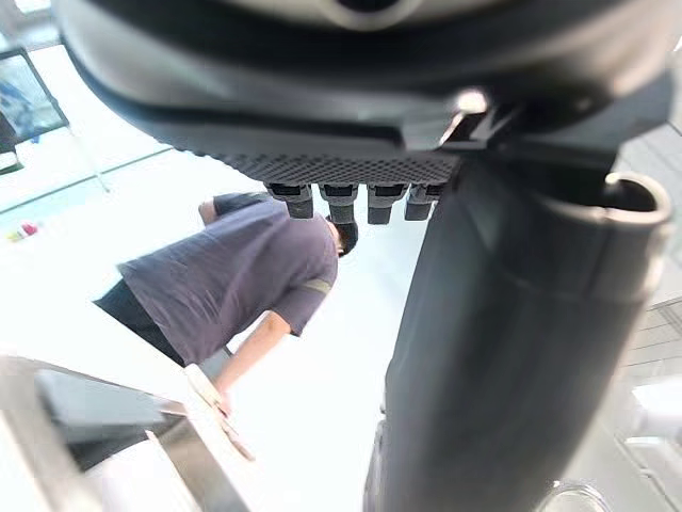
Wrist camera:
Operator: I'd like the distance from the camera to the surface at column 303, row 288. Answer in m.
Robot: 1.057 m
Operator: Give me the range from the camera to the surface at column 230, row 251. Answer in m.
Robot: 0.968 m
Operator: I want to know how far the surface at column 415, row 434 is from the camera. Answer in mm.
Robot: 70 mm
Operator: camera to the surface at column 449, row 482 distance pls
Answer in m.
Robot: 0.067 m
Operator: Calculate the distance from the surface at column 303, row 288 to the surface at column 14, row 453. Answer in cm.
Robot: 94.1 cm
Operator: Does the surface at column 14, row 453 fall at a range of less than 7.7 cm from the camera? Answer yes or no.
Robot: no
